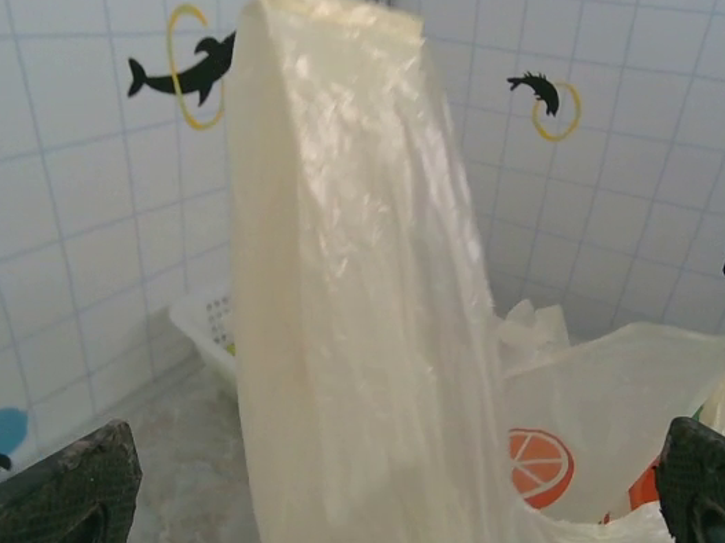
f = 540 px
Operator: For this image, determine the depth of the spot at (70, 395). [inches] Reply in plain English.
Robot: Somewhere near 22.5 inches.
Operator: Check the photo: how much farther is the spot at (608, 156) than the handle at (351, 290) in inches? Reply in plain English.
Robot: About 23.8 inches.
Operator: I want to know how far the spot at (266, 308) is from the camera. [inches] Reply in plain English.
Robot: Estimated at 5.5 inches.
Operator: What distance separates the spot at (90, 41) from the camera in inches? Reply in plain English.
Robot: It's about 18.9 inches away.
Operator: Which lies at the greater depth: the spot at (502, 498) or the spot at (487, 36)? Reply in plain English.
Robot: The spot at (487, 36) is further.
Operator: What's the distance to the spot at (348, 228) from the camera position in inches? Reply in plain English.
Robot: Roughly 5.1 inches.
